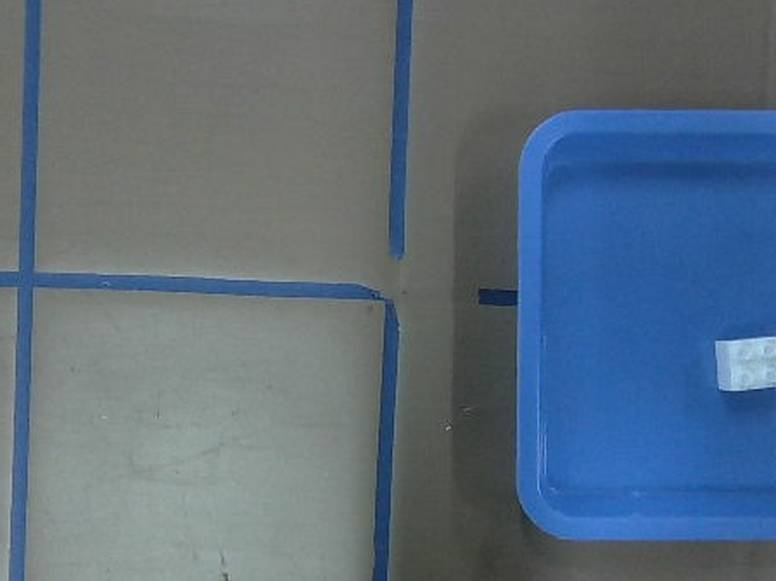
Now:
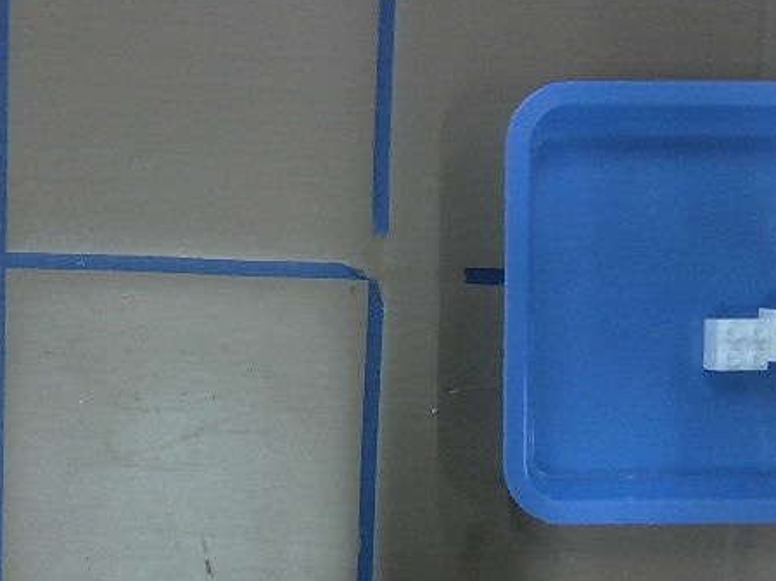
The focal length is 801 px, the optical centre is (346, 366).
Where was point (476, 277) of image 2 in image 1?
[489, 298]
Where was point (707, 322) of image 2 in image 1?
[718, 344]
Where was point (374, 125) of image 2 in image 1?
[391, 151]
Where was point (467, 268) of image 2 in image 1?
[481, 290]
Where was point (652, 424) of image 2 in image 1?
[662, 443]
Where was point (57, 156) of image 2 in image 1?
[85, 179]
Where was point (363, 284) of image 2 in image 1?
[380, 304]
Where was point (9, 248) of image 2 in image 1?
[37, 268]
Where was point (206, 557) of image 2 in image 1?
[224, 570]
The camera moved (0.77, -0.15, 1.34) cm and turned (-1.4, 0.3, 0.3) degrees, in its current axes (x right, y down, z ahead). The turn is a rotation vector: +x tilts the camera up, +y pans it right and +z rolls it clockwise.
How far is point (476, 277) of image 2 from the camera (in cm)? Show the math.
Same point in image 1: (489, 298)
Lens distortion: small
Corrected for the turn = (489, 298) rotated by (1.4, -0.3, -0.3) degrees = (485, 278)
Shift in x = 485 - 476 = 9 px, too small to triangulate
Estimated depth ≈ 51.2 cm
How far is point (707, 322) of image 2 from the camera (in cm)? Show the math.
Same point in image 1: (718, 344)
Lens distortion: small
Corrected for the turn = (718, 344) rotated by (1.4, -0.3, -0.3) degrees = (713, 323)
Shift in x = 713 - 707 = 6 px, too small to triangulate
Estimated depth ≈ 50.8 cm
